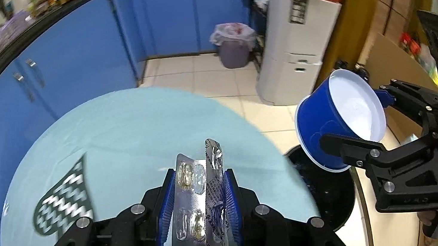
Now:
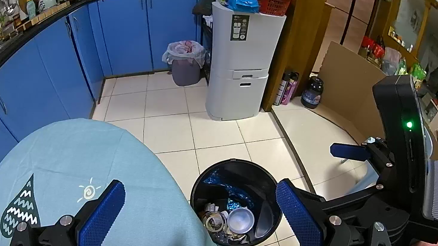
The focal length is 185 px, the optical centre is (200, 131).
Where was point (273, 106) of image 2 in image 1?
hidden
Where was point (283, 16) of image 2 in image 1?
[338, 4]
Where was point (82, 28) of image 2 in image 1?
[124, 6]
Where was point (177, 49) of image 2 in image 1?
[227, 30]
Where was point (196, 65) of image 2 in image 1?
[245, 48]
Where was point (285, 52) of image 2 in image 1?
[338, 39]
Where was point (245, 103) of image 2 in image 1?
[298, 89]
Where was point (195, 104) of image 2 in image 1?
[246, 88]
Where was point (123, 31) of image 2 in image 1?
[168, 10]
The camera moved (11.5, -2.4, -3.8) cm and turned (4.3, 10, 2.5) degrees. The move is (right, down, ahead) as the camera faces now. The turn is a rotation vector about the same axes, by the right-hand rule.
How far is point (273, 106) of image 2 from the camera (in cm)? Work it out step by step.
Same point in image 1: hidden, so can't triangulate
Depth by eye ≈ 124.7 cm
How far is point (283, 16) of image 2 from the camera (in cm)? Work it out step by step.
Same point in image 1: (338, 4)
Lens distortion: too large to triangulate
Depth by eye ≈ 69.8 cm
